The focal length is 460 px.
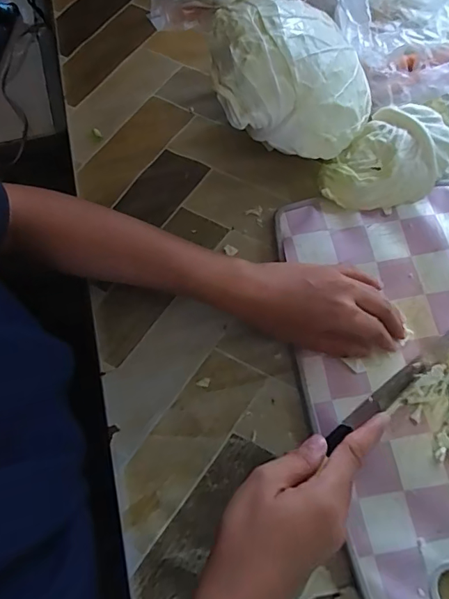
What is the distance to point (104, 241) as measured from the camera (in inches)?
14.12

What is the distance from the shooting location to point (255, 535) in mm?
304

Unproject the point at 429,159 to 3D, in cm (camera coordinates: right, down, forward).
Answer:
(18.9, -13.3, 42.7)

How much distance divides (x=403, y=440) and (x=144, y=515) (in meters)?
0.21

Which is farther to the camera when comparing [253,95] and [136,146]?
[136,146]

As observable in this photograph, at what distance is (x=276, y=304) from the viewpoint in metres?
0.38

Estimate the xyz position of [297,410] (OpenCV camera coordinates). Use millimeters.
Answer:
(59, 87, 422)

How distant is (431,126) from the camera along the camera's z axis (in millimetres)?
427

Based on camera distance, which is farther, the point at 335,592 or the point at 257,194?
the point at 257,194

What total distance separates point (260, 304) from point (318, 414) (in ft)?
0.34

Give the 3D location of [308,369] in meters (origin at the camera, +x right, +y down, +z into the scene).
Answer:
(0.069, 0.054, 0.418)

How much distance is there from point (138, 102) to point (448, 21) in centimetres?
37.7

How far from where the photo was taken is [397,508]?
0.41 meters

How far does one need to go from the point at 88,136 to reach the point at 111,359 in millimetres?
227

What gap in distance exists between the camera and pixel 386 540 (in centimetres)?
39.9

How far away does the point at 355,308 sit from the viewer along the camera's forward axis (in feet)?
1.22

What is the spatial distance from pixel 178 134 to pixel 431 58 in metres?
0.28

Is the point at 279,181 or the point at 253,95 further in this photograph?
the point at 279,181

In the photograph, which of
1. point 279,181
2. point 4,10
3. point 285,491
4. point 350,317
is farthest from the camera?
point 4,10

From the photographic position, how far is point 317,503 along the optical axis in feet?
1.05

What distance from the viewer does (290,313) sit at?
37.9 centimetres

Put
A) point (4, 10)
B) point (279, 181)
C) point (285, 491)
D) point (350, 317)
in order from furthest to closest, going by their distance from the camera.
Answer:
point (4, 10)
point (279, 181)
point (350, 317)
point (285, 491)

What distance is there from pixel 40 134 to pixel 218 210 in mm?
367
